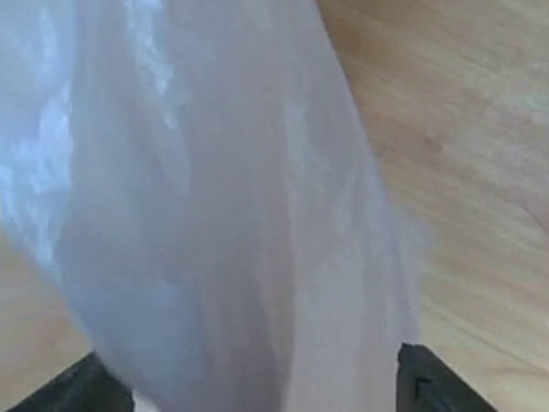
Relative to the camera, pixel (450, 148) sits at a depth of 34.5 cm.
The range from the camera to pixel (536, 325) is 36.3 cm.
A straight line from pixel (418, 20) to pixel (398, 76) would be 2.3 cm long.
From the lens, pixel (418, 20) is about 33.1 cm away.
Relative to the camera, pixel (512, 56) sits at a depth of 33.0 cm.
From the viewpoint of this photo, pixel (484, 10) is 32.6 cm away.
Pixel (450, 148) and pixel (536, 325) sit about 8.7 cm from each other.
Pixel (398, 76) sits 33.9 cm from the camera.
